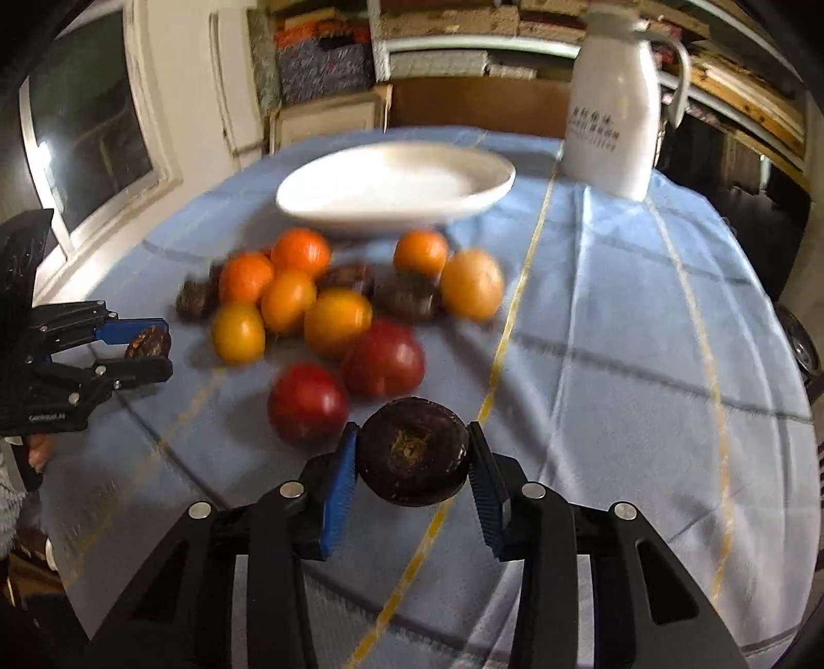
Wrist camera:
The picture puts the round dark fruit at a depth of 4 inches.
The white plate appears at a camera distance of 13 inches.
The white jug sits 11 inches from the camera.
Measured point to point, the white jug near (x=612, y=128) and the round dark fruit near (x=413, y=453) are 17 inches apart.
